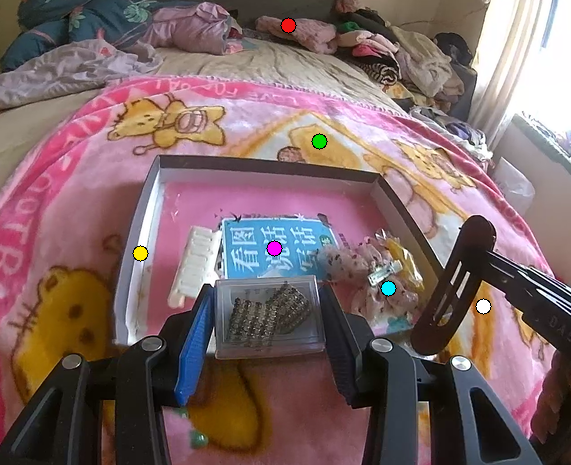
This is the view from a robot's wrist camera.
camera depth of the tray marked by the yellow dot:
223 mm
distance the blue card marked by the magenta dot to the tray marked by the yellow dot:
131 mm
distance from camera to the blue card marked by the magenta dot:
277 mm
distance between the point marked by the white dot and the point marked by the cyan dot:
180 mm
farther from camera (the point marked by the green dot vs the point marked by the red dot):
The point marked by the red dot
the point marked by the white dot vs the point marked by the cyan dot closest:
The point marked by the cyan dot
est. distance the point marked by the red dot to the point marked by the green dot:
1296 mm
